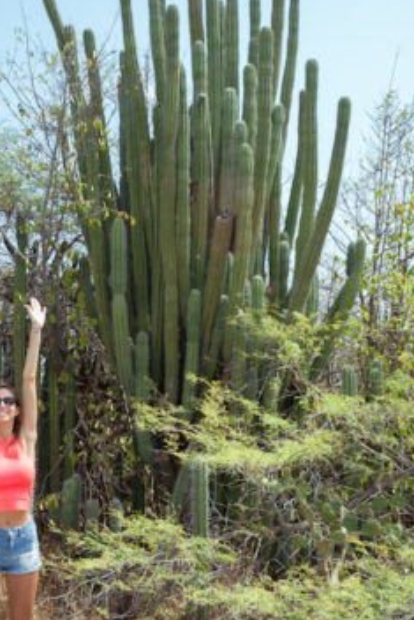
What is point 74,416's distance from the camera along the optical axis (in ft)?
21.1

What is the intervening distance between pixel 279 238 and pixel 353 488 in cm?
204

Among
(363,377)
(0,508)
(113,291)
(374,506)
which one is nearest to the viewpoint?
(0,508)

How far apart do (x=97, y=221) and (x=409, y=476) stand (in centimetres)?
264

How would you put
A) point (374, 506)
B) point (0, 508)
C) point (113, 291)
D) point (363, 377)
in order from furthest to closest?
point (363, 377), point (113, 291), point (374, 506), point (0, 508)

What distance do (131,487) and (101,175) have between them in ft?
7.22

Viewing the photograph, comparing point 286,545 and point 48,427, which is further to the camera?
point 48,427

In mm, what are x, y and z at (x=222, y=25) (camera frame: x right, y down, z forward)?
(112, -2048, 6412)

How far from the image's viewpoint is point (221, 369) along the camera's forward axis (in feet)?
19.2

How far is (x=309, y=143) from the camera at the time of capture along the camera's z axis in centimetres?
611

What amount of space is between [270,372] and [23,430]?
225cm

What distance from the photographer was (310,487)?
4.98 meters

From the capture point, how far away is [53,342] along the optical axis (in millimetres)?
6342

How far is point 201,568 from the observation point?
4.54 m

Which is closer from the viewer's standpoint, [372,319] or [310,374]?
[310,374]

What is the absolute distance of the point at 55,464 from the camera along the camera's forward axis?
6205 millimetres

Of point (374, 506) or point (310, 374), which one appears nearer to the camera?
point (374, 506)

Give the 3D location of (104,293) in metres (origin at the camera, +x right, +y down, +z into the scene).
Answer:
(-0.70, -0.11, 6.02)

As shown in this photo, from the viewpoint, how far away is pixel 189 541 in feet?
14.3

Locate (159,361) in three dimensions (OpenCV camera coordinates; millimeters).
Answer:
(-322, 351, 5955)

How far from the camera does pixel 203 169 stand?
5.85 meters

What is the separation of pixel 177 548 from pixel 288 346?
4.39ft

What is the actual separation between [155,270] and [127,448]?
1.24 meters
